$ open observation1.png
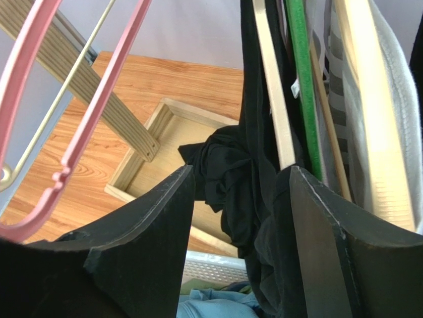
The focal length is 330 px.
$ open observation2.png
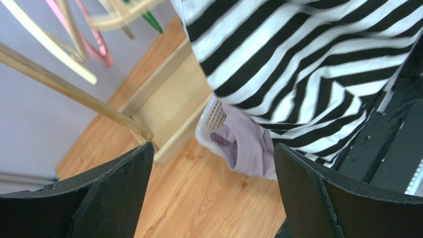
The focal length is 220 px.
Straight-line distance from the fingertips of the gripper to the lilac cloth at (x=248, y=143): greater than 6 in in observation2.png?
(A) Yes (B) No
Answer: A
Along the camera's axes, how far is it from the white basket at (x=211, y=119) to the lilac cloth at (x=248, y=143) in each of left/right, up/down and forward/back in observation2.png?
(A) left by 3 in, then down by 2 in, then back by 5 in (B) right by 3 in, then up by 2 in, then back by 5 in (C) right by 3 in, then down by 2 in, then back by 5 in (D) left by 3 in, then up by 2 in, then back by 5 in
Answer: C
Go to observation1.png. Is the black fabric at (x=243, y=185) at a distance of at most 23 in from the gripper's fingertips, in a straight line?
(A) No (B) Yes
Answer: B
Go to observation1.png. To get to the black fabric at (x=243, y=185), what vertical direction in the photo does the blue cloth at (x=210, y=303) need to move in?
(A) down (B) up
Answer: B
